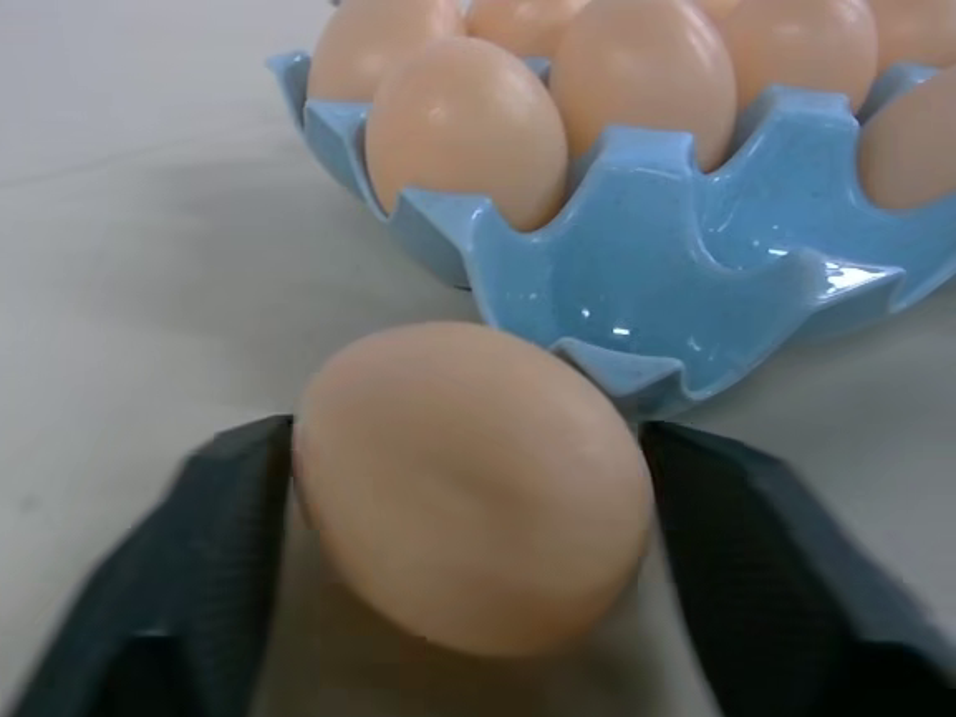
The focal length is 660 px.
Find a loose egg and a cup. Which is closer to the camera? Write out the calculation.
Loose egg: at (466, 482), depth: about 7.5 cm
Cup: at (645, 320), depth: about 11.8 cm
Depths: 7.5 < 11.8
Answer: loose egg
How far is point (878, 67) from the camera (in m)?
0.151
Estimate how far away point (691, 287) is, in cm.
11.7
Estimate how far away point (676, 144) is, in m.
0.122
